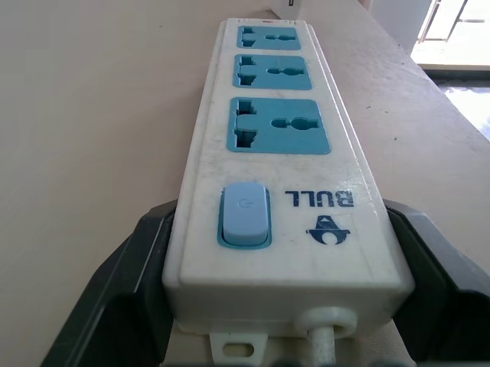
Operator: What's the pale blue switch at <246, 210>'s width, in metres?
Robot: It measures about 0.011 m.
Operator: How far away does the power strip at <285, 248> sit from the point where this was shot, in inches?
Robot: Estimated at 2.7 in.
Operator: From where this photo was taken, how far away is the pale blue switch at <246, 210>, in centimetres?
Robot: That's 7.3 cm.
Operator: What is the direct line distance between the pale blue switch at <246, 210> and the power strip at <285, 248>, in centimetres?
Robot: Straight line: 1.3 cm.
